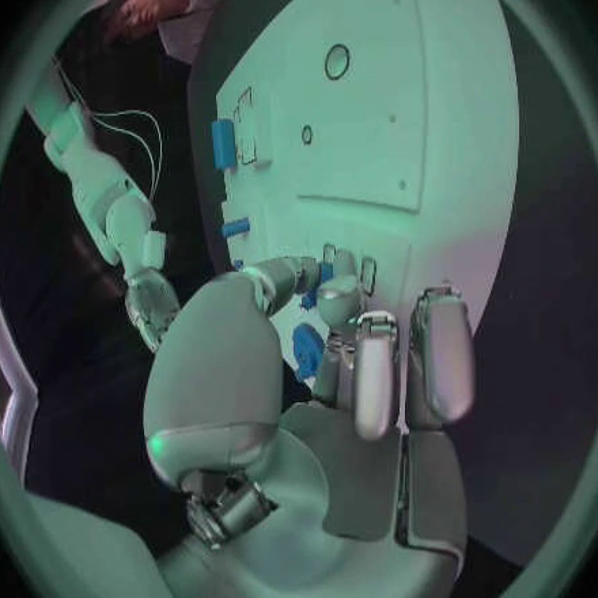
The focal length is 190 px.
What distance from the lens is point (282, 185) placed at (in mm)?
177

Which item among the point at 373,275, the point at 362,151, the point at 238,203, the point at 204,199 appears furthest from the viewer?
the point at 204,199

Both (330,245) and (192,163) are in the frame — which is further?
(192,163)

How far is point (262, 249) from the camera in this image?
246 millimetres

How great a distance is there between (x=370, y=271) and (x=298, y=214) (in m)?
0.085

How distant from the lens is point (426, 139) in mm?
69

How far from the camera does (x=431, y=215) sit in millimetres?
81

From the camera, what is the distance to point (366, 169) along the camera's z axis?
10.0cm

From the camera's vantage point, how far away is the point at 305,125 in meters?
0.125

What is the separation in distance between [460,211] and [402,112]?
0.052 metres

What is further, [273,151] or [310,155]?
[273,151]

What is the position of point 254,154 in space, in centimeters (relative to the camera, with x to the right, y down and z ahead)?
(-4.7, -12.2, 16.9)

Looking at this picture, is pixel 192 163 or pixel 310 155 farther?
pixel 192 163

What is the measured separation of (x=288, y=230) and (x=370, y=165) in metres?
0.107

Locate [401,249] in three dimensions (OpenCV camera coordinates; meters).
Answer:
(0.062, -0.024, 0.101)

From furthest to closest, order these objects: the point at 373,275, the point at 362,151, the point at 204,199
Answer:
the point at 204,199 > the point at 373,275 > the point at 362,151

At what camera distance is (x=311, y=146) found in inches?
5.00

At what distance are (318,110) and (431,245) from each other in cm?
10.9

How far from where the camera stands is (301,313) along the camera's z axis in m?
0.229

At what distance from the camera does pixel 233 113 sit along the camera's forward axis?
0.208 meters

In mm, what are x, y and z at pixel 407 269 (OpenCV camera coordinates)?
(66, -14, 102)

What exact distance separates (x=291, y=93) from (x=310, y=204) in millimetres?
85
